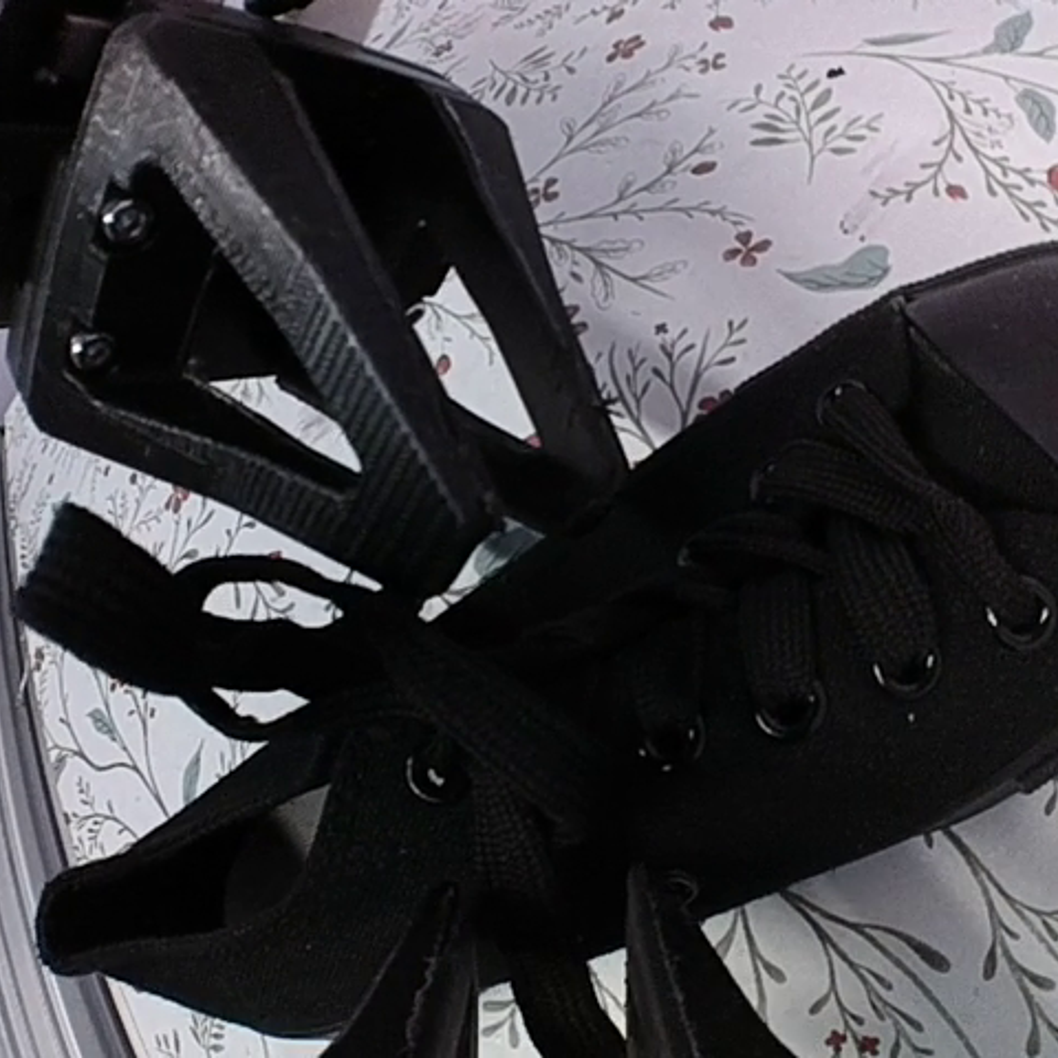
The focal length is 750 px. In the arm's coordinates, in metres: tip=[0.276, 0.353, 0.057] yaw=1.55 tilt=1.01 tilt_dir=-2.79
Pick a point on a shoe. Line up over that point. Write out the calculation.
Shoe: at (911, 571)
Spot straight below the gripper: (548, 908)
Error right in the picture ≈ 0.053 m
Error up in the picture ≈ 0.037 m
Picture right, in the arm's axes = (cos(yaw), sin(yaw)) = (cos(1.55), sin(1.55)) = (0.021, 1.000)
Picture up, in the arm's axes = (-sin(yaw), cos(yaw)) = (-1.000, 0.021)
Move = error right × picture right + error up × picture up = 0.053 × (0.021, 1.000) + 0.037 × (-1.000, 0.021) = (-0.036, 0.054) m
Goal = tip + move = (0.276, 0.353) + (-0.036, 0.054) = (0.240, 0.407) m
Distance to move = √((-0.036)² + 0.054²) = 0.065 m
Lined up already (within 0.02 m)? 0.065 ≥ 0.02, so no
